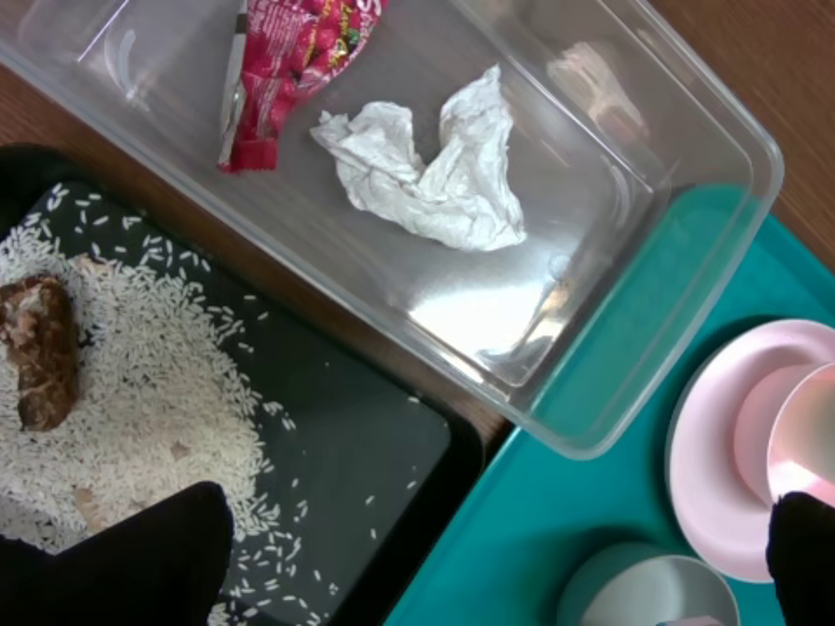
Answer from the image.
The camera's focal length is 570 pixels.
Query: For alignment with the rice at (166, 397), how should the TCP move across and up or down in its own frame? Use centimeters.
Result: 17.5 left and 9.5 down
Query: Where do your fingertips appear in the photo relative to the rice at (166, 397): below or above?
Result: below
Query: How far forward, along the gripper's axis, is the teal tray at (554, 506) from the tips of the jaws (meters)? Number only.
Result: 0.202
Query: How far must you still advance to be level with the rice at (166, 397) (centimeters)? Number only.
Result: 17.3
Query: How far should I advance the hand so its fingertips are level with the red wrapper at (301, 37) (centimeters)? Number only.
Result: 23.7
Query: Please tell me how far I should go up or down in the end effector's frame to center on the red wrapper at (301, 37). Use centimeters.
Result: 7.3 up
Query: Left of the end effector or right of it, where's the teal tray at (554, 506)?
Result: right
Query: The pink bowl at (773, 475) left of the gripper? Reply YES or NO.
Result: NO
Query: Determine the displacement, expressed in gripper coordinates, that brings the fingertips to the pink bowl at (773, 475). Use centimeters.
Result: 17.4 right, 18.0 down and 20.9 forward
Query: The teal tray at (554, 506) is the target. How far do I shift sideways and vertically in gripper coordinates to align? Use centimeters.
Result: 3.3 right and 19.9 down
